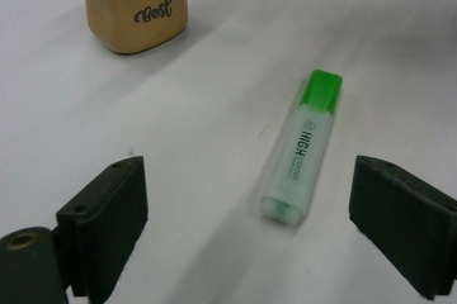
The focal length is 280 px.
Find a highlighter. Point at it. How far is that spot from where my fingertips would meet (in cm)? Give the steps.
Where the fingertips would meet: pixel (252, 167), depth ~ 11.2 cm
Highlighter: pixel (291, 180), depth ~ 15.2 cm
Ahead = object depth - fingertip depth = 15.2 - 11.2 = 4.0 cm
Right of the fingertips ~ 2.5 cm
Down from the fingertips ~ 0.9 cm
Straight-line distance = sqrt(ahead**2 + right**2 + down**2) = sqrt(4.0**2 + 2.5**2 + 0.9**2) = 4.8 cm
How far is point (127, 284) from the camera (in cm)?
13.6
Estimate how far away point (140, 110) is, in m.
0.199
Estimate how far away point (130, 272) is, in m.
0.139
